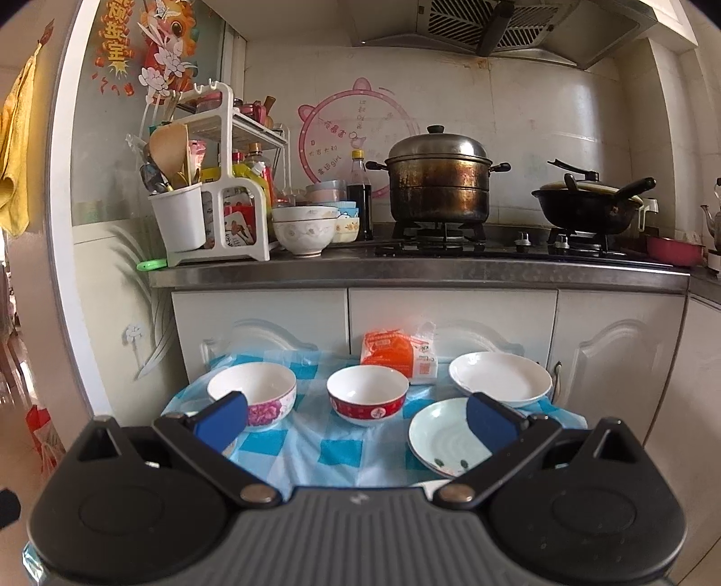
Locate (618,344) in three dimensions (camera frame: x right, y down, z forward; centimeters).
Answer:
(55.4, 6.1, 56.1)

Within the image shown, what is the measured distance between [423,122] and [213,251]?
76.4 centimetres

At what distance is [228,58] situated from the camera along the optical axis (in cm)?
83.7

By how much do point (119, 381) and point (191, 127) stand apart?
54.9 cm

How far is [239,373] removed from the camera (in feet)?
1.570

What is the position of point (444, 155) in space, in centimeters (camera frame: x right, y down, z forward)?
(18.0, -33.8, 63.9)

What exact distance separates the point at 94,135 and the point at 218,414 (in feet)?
2.282

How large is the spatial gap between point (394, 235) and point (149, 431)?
2.569 ft

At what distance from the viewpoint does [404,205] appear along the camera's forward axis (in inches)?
28.39

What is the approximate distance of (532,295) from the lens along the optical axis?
559 millimetres

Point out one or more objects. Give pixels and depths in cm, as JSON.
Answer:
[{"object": "red bowl", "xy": [367, 394], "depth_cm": 48.7}]

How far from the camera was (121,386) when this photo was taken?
1.918 ft

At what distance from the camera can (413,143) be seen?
0.670 meters

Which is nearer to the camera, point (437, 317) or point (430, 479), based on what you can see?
point (430, 479)

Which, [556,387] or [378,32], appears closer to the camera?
[556,387]

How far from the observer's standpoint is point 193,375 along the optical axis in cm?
69.9

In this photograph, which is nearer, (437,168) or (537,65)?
(437,168)

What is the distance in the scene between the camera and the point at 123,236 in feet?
1.887
